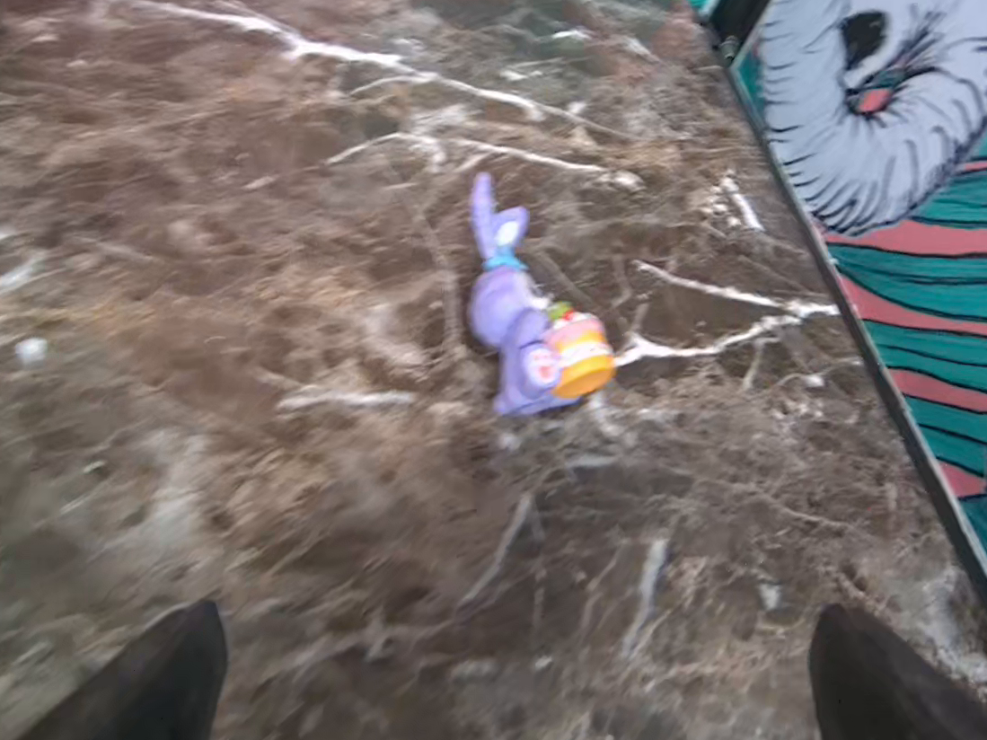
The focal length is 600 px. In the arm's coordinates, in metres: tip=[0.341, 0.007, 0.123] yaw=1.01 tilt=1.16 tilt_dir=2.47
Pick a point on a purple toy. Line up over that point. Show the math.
Purple toy: pixel (551, 344)
Spot straight below the gripper: (419, 722)
Offset right in the image ≈ 0.032 m
Offset up in the image ≈ 0.106 m
Image right, in the arm's axes = (cos(yaw), sin(yaw)) = (cos(1.01), sin(1.01)) = (0.532, 0.847)
Image up, in the arm's axes = (-sin(yaw), cos(yaw)) = (-0.847, 0.532)
Move = offset right * image right + offset up * image up = 0.032 * (0.532, 0.847) + 0.106 * (-0.847, 0.532) = (-0.073, 0.083) m
Target = tip + move = (0.341, 0.007) + (-0.073, 0.083) = (0.268, 0.090) m
Length of the move = sqrt((-0.073)^2 + 0.083^2) = 0.111 m
Lined up before the move (within 0.02 m)? 0.111 >= 0.02, so no
